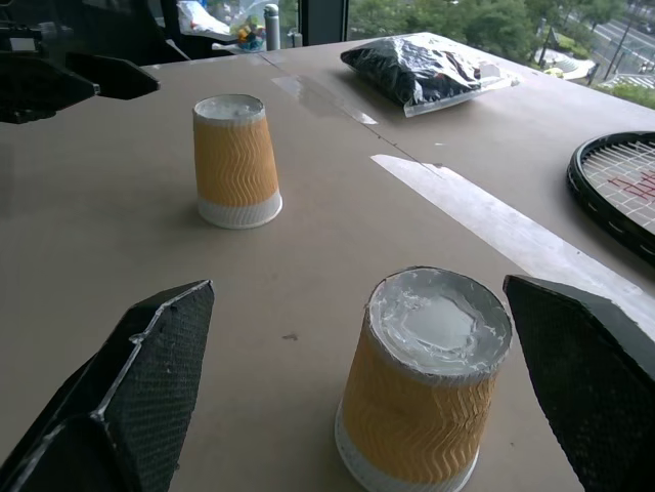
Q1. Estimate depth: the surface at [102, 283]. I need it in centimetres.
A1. 28.4 cm

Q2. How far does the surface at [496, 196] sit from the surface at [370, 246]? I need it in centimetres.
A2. 14.0 cm

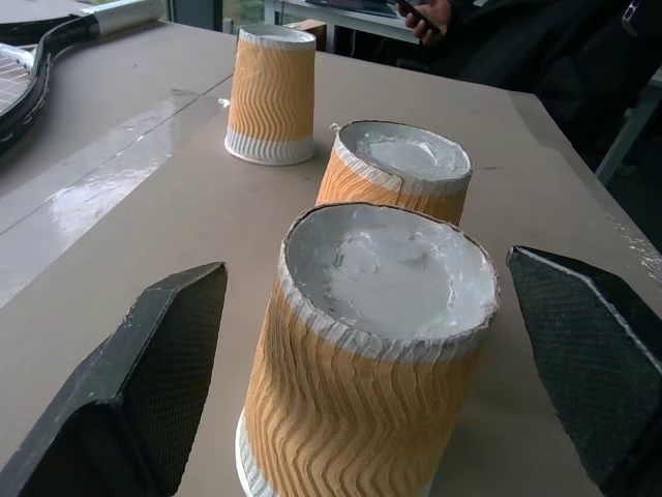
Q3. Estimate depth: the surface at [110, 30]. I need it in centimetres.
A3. 50.0 cm

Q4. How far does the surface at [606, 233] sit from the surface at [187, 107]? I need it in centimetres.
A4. 36.4 cm

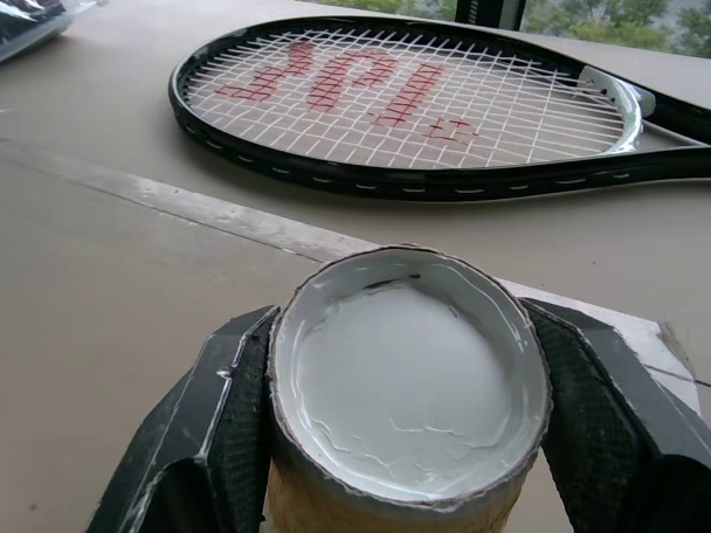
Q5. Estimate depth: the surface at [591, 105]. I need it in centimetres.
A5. 32.6 cm

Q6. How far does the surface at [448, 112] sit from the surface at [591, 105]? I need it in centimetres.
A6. 10.4 cm

